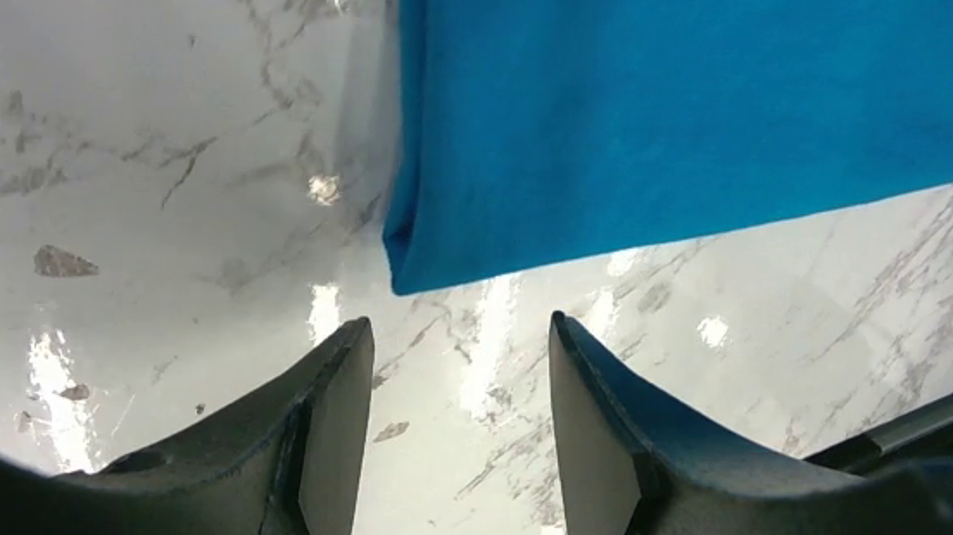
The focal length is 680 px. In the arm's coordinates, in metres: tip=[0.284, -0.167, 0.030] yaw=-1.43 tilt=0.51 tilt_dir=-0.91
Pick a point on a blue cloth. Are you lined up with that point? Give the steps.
Blue cloth: pixel (674, 33)
Where the gripper would land: (416, 275)
Error right in the picture ≈ 0.055 m
Error up in the picture ≈ 0.056 m
Picture right, in the arm's axes = (cos(yaw), sin(yaw)) = (cos(-1.43), sin(-1.43)) = (0.140, -0.990)
Picture up, in the arm's axes = (-sin(yaw), cos(yaw)) = (0.990, 0.140)
Move = error right × picture right + error up × picture up = 0.055 × (0.140, -0.990) + 0.056 × (0.990, 0.140) = (0.063, -0.047) m
Goal = tip + move = (0.284, -0.167) + (0.063, -0.047) = (0.347, -0.214) m
Distance to move = √(0.063² + (-0.047)²) = 0.079 m
Lined up (within 0.02 m)? 0.079 ≥ 0.02, so no
